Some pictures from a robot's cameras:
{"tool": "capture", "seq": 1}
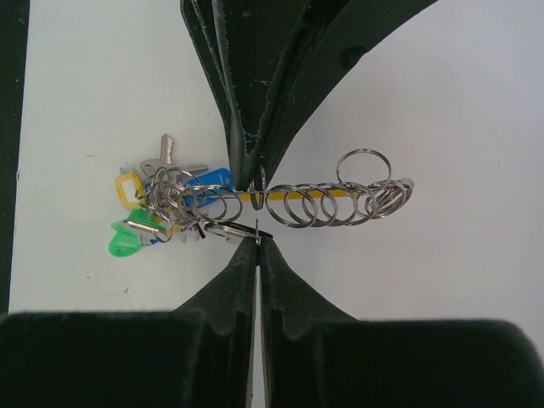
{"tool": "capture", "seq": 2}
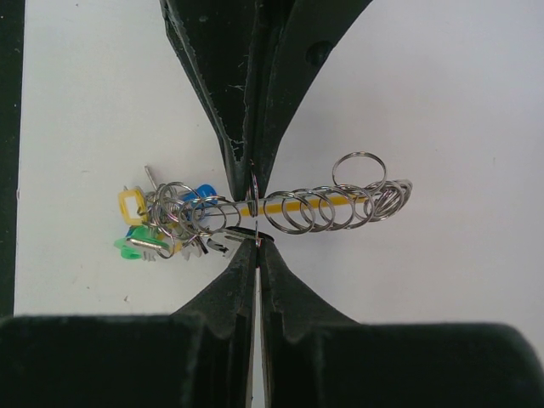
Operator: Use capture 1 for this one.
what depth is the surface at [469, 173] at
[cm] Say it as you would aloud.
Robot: forty-five centimetres
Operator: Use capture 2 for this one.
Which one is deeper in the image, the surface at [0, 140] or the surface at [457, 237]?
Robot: the surface at [457, 237]
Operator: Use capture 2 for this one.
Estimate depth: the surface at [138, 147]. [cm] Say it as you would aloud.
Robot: twenty-seven centimetres
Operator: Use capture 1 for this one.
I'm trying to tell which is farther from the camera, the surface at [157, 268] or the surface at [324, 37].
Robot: the surface at [157, 268]
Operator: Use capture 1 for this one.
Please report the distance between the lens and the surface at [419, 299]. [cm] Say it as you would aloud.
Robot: forty-one centimetres
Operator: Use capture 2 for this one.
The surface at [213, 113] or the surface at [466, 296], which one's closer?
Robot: the surface at [213, 113]
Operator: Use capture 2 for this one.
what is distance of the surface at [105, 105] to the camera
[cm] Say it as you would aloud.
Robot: twenty-six centimetres
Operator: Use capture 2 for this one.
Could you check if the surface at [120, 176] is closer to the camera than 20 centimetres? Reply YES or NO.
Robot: NO
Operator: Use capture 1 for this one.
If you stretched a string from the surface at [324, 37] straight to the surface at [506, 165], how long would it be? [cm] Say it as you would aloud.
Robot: fifty centimetres
